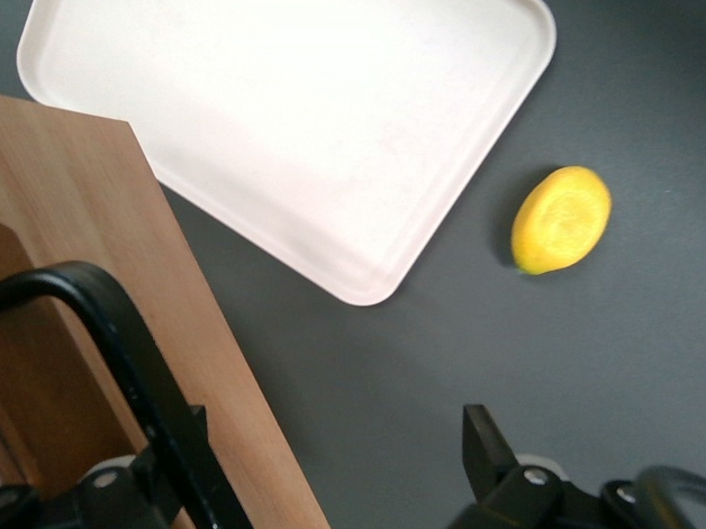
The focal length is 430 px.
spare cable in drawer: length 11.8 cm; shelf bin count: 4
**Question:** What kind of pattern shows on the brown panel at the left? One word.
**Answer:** woodgrain

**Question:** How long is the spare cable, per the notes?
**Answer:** 11.8 cm

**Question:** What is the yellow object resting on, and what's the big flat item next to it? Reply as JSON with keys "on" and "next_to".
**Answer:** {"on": "dark grey surface", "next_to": "pale tray"}

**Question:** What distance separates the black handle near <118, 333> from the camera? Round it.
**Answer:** Approximately 10 centimetres

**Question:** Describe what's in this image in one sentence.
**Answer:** A pale tray and a yellow lemon-like object lie on a dark grey surface, with a wooden item at the left and black gripper parts along the bottom edge.

